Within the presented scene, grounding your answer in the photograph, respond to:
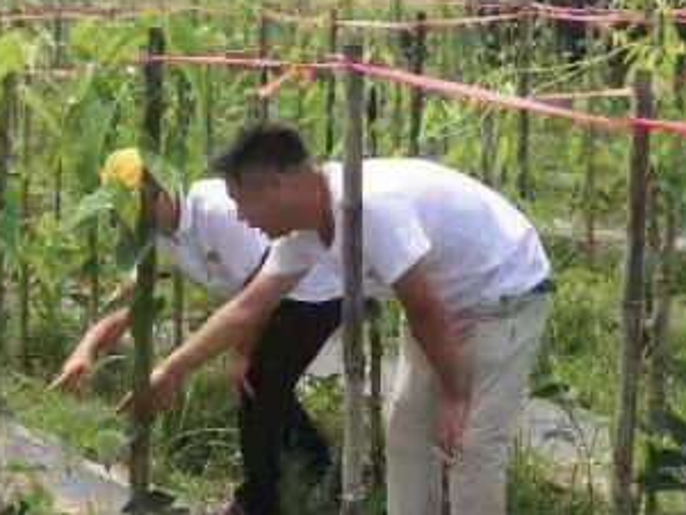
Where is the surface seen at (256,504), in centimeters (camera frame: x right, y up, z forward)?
(-24, -69, 423)

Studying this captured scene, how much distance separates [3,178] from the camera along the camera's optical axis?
10.0 feet

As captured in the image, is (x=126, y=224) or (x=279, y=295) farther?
(x=279, y=295)

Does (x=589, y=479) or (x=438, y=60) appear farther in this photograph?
(x=438, y=60)

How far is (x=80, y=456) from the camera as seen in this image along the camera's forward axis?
461 centimetres

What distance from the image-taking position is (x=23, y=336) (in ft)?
18.8

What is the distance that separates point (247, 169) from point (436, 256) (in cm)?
52

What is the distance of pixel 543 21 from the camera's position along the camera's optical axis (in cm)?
941

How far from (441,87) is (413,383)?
3.82ft

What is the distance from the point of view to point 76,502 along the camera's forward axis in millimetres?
4209

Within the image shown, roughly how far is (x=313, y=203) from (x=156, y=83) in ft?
1.77

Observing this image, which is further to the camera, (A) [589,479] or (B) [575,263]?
(B) [575,263]

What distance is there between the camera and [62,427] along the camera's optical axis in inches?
191

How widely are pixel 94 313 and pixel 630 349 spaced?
3553mm

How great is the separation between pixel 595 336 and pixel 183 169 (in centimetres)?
354

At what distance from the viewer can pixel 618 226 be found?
29.1 ft

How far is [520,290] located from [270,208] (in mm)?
649

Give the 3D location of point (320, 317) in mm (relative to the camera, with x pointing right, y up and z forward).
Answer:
(-63, -167, 4188)

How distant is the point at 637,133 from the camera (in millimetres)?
2051

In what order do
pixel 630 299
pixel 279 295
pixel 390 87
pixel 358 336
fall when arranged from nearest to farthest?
1. pixel 630 299
2. pixel 358 336
3. pixel 279 295
4. pixel 390 87

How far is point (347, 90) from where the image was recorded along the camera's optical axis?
8.15 ft

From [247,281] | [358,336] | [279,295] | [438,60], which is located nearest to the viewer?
[358,336]

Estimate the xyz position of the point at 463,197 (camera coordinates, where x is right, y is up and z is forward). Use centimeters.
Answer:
(27, 13, 338)
